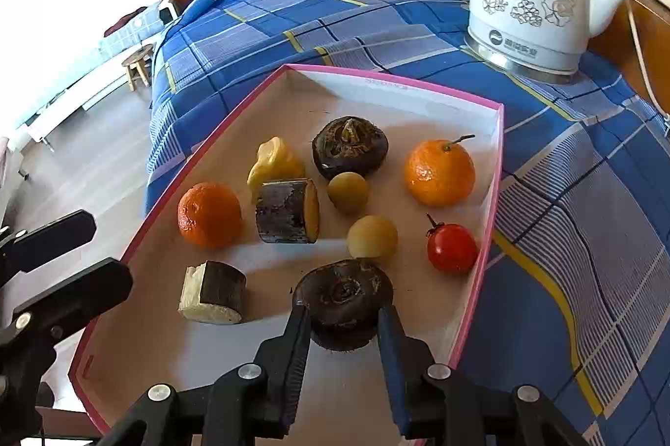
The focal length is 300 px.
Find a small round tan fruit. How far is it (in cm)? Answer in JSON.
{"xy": [348, 188], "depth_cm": 16.8}
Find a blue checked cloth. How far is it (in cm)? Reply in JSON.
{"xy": [580, 277], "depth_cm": 13.6}
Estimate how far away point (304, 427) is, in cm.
12.4
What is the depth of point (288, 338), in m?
0.10
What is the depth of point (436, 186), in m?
0.16
